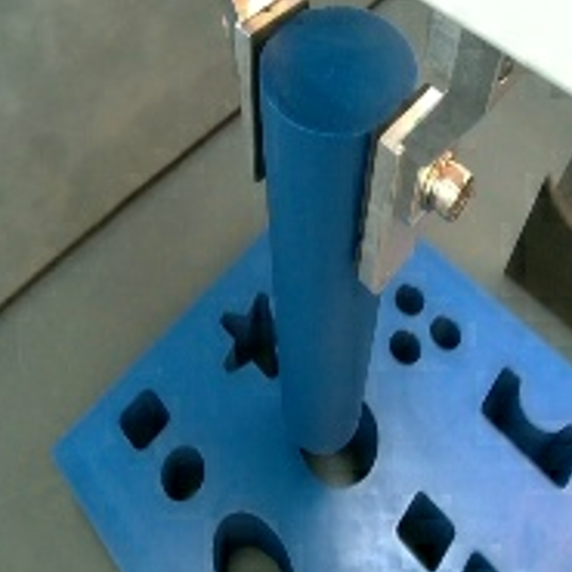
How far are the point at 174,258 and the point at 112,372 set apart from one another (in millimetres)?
82

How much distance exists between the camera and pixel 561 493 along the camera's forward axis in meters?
0.243

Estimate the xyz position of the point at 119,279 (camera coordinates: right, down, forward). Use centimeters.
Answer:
(-12.6, -0.3, 36.8)

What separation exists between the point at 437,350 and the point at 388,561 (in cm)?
9.7

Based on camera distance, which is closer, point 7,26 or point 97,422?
point 97,422

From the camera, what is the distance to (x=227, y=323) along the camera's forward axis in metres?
0.300

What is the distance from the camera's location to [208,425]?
10.29 inches

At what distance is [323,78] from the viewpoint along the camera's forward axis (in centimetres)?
12.6

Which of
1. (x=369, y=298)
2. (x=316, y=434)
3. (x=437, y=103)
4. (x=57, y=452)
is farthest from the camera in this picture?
(x=57, y=452)

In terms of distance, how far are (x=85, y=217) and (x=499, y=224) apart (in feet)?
1.090

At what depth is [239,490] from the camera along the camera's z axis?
24.5 cm

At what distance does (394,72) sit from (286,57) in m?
0.029

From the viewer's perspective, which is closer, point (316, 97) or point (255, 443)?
point (316, 97)

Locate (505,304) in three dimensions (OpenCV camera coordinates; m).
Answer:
(0.164, 0.010, 0.357)

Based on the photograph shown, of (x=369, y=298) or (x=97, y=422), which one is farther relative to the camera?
(x=97, y=422)

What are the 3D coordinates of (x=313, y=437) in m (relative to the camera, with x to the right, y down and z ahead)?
(0.013, 0.052, 0.222)

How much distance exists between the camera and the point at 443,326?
0.297m

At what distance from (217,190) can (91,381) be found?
155mm

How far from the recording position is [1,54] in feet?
1.143

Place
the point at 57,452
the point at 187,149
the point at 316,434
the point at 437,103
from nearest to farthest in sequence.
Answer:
the point at 437,103 → the point at 316,434 → the point at 57,452 → the point at 187,149

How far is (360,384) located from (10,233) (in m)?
0.283

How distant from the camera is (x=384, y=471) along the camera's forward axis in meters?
0.249

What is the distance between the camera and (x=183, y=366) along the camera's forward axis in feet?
0.911
